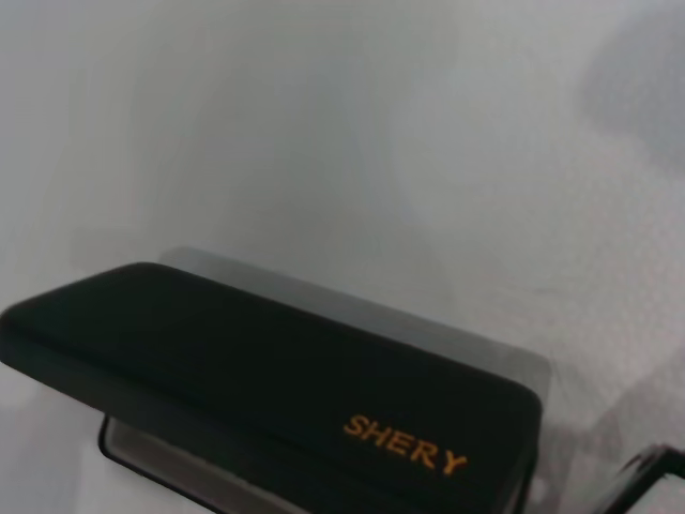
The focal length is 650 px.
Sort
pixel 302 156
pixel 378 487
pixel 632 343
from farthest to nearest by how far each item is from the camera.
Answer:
pixel 302 156 → pixel 632 343 → pixel 378 487

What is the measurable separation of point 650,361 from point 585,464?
3.7cm

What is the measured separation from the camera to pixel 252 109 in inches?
11.24

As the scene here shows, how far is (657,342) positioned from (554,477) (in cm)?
5.3

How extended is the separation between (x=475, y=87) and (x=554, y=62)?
2.8 centimetres

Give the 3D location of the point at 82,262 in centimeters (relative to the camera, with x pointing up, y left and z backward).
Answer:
(-0.2, 12.6, -30.9)

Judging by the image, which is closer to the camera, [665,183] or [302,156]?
[665,183]

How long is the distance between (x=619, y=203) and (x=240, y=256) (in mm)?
144

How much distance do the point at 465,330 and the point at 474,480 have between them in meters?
0.079

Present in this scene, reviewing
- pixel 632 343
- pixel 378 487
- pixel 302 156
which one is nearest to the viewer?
pixel 378 487

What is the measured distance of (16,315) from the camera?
206 millimetres

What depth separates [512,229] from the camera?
8.77 inches

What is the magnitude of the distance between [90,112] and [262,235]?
134 mm

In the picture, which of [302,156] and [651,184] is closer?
[651,184]

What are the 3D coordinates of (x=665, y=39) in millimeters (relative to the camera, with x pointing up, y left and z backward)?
(71, -102, -211)

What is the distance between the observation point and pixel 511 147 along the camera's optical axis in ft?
0.747

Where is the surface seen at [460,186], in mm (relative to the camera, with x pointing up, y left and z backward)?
(26, -40, -233)

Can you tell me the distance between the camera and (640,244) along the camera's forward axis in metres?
0.205

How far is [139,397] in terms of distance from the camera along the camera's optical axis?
0.578 feet

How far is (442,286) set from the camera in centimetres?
23.0

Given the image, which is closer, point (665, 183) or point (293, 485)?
point (293, 485)

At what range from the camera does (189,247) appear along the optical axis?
0.282 meters

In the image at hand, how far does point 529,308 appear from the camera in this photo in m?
0.216
